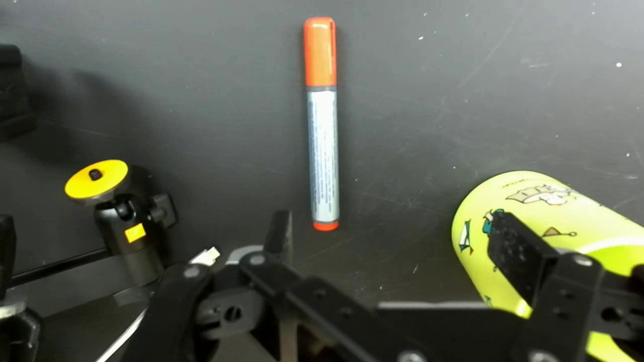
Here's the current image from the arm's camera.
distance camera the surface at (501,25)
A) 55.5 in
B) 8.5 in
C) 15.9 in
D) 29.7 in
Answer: B
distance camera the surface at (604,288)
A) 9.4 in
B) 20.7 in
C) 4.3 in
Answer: C
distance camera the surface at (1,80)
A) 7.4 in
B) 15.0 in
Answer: A
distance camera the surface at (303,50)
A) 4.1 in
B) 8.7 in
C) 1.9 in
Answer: B
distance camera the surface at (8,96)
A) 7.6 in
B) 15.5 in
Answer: A
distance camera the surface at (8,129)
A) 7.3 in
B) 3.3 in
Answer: A
